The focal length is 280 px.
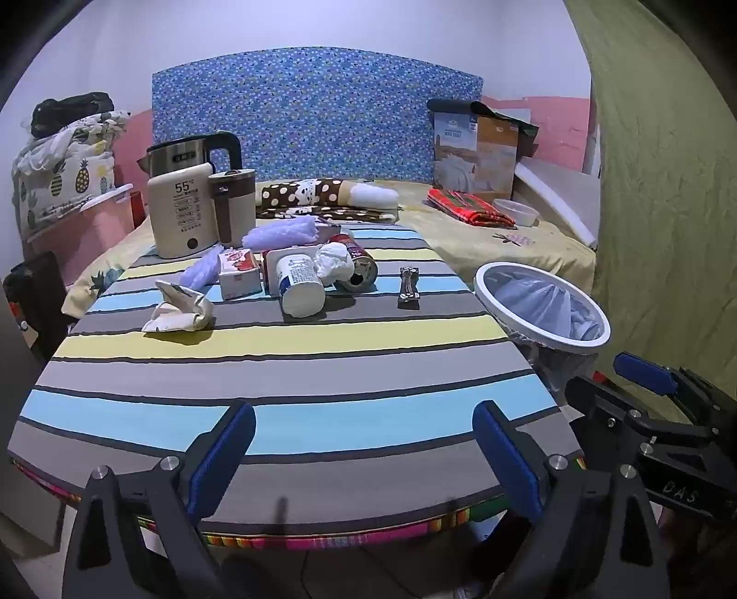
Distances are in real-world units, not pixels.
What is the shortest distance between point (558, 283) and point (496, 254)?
1.135ft

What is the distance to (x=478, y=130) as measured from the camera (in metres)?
1.022

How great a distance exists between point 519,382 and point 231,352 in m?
0.278

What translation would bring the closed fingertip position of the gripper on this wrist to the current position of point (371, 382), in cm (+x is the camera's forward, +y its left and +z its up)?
(10.3, -0.5, -1.5)

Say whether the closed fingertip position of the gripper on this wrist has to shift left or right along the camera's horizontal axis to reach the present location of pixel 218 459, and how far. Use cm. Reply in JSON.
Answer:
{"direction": "left", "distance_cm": 4.7}

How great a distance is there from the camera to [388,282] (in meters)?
0.379

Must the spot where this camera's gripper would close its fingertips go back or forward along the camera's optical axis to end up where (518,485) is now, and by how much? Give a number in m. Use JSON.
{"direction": "back", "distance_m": 0.063}

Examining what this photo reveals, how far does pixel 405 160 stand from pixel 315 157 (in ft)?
1.715

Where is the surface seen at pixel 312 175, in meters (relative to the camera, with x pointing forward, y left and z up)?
(1.407, 0.291, 0.819)

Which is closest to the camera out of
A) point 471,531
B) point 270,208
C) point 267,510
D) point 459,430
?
point 267,510

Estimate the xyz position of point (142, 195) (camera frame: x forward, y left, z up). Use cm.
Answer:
(109.0, 124.3, 71.1)

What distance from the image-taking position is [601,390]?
0.104 m

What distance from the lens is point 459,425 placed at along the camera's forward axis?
201mm

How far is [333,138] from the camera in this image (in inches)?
51.44

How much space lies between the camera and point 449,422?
0.204 m

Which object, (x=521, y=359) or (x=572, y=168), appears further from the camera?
(x=572, y=168)

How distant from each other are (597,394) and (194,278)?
40.6 cm

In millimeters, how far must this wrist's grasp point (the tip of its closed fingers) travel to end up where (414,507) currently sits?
87

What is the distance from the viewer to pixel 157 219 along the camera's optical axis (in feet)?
1.243

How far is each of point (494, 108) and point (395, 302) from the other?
1881 millimetres

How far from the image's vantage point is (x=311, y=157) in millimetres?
1342

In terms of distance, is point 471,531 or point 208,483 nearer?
point 208,483

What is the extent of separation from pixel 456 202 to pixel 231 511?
3.847 ft

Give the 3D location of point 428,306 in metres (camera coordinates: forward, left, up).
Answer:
(0.337, -0.075, 0.020)

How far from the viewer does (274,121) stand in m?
1.171

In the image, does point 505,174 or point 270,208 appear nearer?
point 270,208

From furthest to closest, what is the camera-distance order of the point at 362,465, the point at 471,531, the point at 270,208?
1. the point at 270,208
2. the point at 471,531
3. the point at 362,465
